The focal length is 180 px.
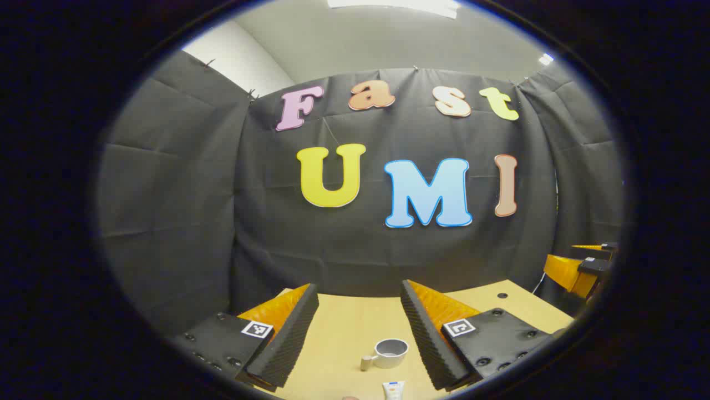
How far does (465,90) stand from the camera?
2.110ft

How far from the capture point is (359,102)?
79.2 cm

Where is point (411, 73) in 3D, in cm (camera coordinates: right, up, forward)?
(32.7, 85.0, 71.7)

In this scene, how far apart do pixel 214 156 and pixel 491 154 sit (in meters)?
1.465

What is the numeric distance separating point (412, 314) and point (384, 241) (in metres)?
0.665

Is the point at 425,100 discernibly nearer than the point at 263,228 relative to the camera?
Yes

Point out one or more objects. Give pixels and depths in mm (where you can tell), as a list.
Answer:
- toothpaste (394, 391)
- desk (355, 328): 470 mm
- cup (390, 353)
- cloth wall (183, 211)

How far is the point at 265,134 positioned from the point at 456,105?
3.550 ft

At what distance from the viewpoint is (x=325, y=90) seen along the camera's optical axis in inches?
32.78

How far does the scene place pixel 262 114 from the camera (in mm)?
913

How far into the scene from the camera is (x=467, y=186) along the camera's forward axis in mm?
659

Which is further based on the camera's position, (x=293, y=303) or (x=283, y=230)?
(x=283, y=230)

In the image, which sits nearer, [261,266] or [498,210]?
[498,210]

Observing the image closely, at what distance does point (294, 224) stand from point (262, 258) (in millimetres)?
335

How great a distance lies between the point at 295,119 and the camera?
0.871m

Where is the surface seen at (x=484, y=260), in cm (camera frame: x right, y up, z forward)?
(60.6, -30.1, 62.5)

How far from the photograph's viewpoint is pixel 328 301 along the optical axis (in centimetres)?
67.1

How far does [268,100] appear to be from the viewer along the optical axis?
910mm
